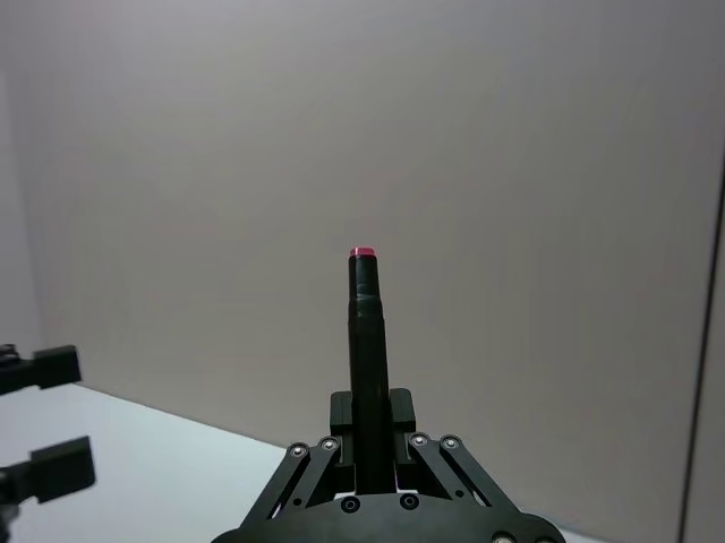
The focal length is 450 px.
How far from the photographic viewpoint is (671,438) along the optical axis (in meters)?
0.40

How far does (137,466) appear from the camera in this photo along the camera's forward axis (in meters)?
0.56

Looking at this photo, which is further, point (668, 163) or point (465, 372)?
point (465, 372)

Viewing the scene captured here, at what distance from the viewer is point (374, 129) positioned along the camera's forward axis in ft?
1.54

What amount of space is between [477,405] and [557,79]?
1.069 ft

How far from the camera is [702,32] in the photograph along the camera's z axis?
1.089 feet

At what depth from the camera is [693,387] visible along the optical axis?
380 mm

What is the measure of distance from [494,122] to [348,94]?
0.521 feet

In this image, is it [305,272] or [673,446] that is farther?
[305,272]

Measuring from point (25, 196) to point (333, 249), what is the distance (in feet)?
2.09

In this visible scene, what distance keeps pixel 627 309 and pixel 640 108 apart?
170mm

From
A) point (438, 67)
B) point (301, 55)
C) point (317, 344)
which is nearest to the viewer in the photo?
point (438, 67)

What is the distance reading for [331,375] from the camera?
55.7 centimetres

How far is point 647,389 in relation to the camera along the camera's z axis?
0.40m

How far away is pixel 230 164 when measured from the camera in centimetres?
56.5

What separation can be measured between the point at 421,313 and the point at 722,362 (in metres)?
0.26

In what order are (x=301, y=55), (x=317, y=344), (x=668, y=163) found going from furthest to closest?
(x=317, y=344), (x=301, y=55), (x=668, y=163)

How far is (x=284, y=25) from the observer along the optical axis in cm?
49.3

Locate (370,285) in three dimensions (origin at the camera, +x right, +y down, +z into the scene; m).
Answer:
(0.004, 0.005, 0.167)

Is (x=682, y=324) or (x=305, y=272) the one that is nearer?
(x=682, y=324)

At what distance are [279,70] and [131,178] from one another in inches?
11.74

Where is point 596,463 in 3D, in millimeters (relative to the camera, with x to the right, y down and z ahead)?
(229, 186, 430)

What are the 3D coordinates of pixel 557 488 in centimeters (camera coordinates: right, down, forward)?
(20.2, 22.1, 45.2)
